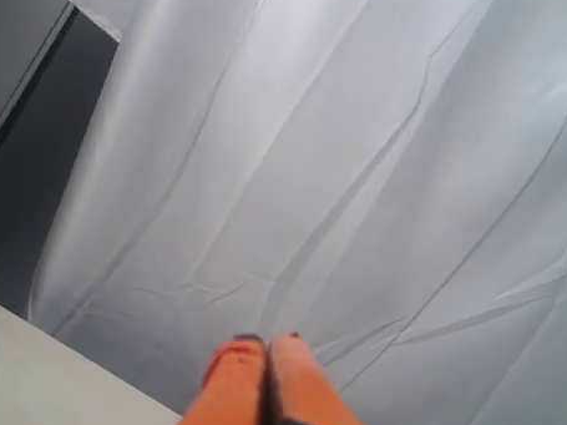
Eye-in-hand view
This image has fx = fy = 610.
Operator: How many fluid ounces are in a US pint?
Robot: 16 fluid ounces
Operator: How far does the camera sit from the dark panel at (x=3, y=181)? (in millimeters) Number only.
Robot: 1080
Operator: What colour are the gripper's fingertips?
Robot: They are orange.
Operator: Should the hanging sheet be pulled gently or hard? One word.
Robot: Gently
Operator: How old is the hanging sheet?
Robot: I can't tell its age from the photo.
